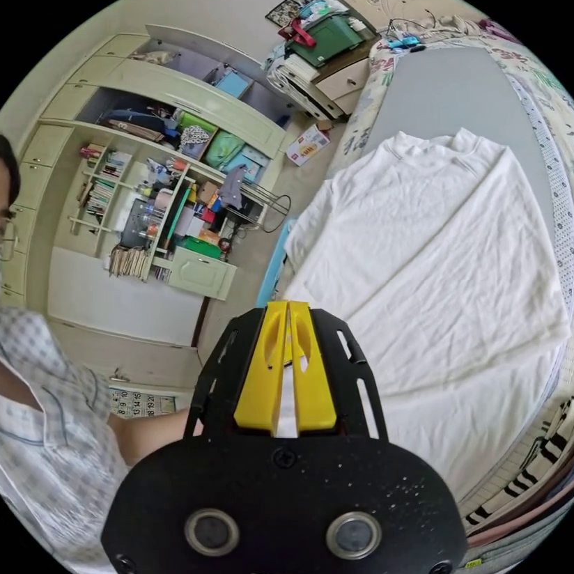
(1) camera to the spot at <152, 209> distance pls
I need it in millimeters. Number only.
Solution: 1331
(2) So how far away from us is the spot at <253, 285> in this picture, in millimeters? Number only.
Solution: 1532
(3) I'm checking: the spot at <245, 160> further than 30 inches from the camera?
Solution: yes
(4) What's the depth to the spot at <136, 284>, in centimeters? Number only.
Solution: 176.0
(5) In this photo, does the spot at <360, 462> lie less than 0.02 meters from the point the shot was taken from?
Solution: no
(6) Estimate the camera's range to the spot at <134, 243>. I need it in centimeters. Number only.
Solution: 144.6
